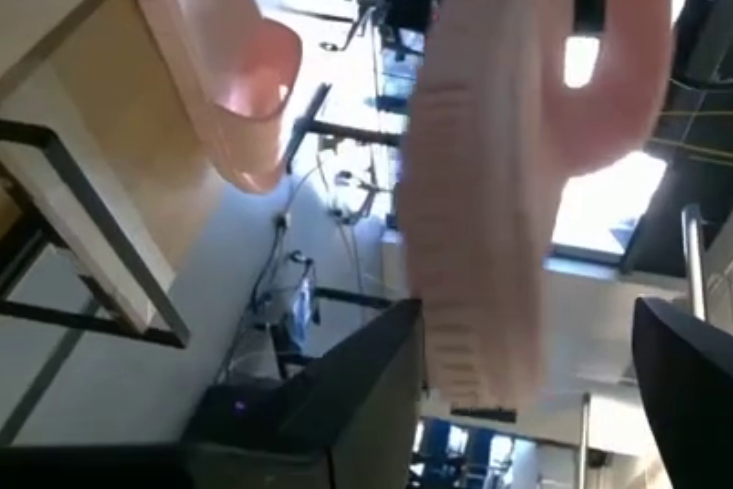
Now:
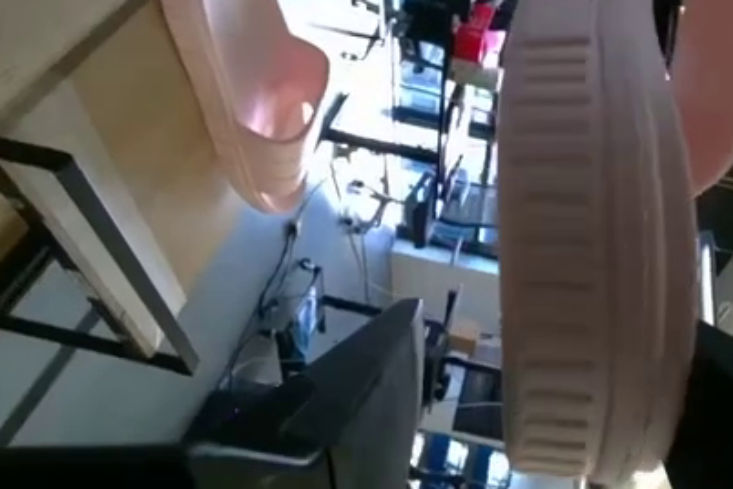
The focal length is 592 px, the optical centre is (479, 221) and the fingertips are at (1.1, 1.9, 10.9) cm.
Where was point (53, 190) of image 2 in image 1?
[41, 168]
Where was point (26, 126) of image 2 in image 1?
[10, 107]
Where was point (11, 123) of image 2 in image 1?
out of view
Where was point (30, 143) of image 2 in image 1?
[15, 121]
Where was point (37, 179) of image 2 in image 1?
[25, 158]
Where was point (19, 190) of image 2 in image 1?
[7, 170]
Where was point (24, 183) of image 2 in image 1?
[12, 162]
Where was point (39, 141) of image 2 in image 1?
[24, 119]
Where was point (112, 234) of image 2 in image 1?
[99, 211]
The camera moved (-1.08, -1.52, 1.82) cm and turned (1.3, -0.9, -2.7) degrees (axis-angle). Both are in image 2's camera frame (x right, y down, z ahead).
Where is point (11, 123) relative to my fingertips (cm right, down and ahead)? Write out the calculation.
Same point in image 1: out of view, so can't triangulate
Depth ~ 25.5 cm
Right of the camera ~ -20.5 cm
Down from the camera ~ -4.3 cm
From the fingertips = (right, down, depth) - fingertips = (-20.5, -4.3, 25.5) - (1.1, 1.9, 10.9) = (-21.6, -6.2, 14.6) cm
Between the fingers? no
